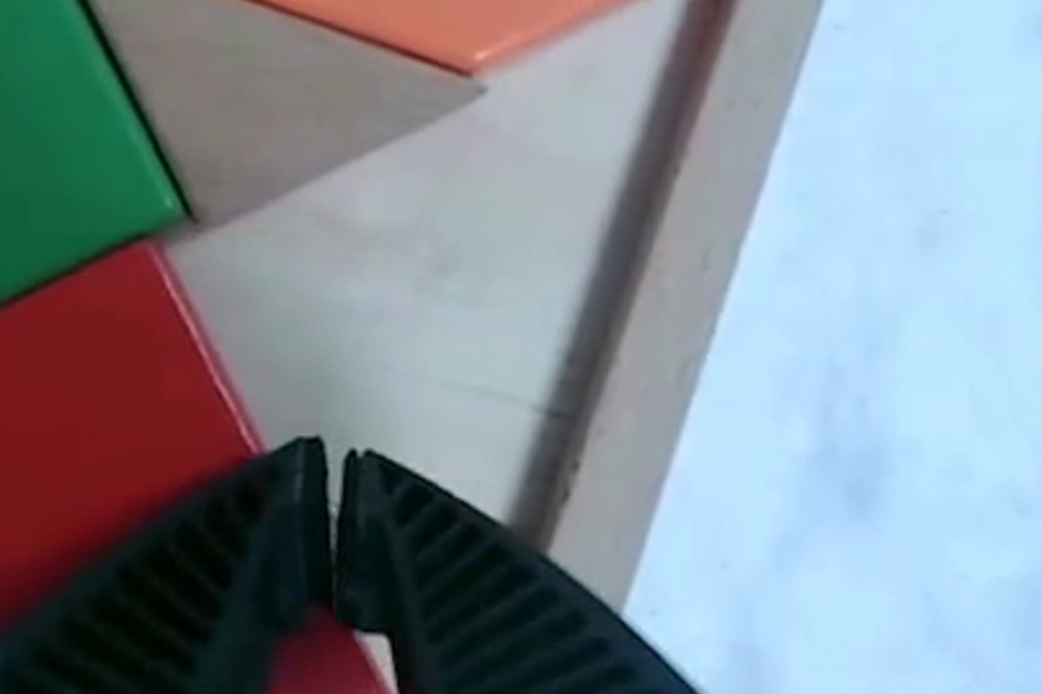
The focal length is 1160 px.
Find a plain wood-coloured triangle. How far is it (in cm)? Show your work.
Position in the image: (256, 91)
Edge pixels: (200, 228), (276, 11)
Span in the image = √((276 − 200)² + (228 − 11)²) = 230 px
True span ≈ 2.8 cm
Depth = focal length × true span ÷ span in the image = 1160 × 2.8 ÷ 230 = 14.1 cm
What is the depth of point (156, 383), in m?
0.139
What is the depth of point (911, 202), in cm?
14.9
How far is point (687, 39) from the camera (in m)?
0.146
